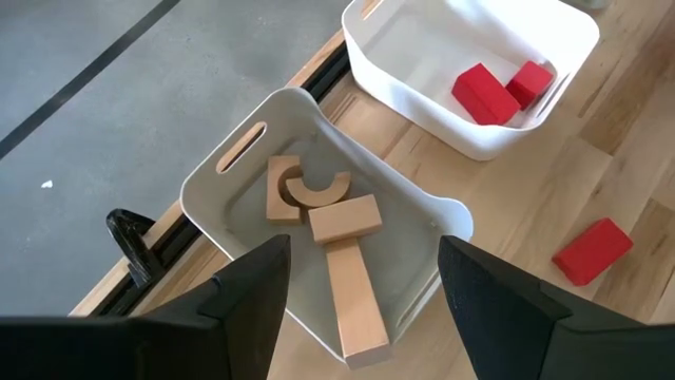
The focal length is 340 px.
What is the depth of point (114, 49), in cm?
160.4
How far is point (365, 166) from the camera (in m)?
0.33
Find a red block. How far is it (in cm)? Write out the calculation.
Pixel: (603, 243)
Edges: (565, 274), (620, 229)
Apparent size = √((620 - 565)² + (274 - 229)²) = 71 px
Real size ≈ 6.4 cm
Distance = focal length × real size / apparent size = 340 × 6.4 / 71 = 30.6 cm
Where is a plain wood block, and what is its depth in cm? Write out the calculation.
Pixel: (348, 220)
Edges: (311, 228), (378, 212)
Apparent size = √((378 - 311)² + (228 - 212)²) = 69 px
Real size ≈ 6.1 cm
Distance = focal length × real size / apparent size = 340 × 6.1 / 69 = 30.1 cm
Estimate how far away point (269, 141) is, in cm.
32.6
